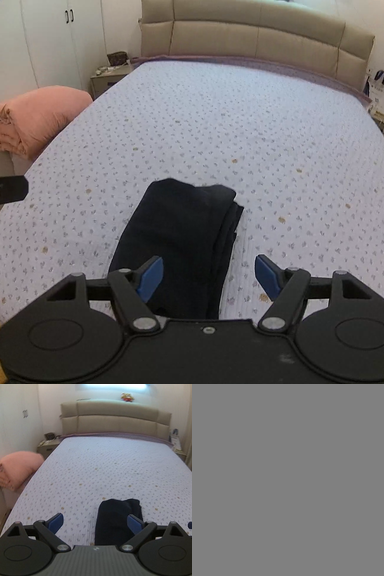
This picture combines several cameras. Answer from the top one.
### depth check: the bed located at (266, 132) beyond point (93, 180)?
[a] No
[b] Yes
b

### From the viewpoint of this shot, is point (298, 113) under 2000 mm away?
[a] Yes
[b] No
a

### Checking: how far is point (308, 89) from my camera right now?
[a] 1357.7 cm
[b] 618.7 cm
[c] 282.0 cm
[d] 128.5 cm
d

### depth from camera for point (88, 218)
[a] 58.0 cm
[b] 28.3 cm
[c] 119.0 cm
a

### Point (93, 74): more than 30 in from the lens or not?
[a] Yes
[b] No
a

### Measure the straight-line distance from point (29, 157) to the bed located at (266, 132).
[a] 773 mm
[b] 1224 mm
b

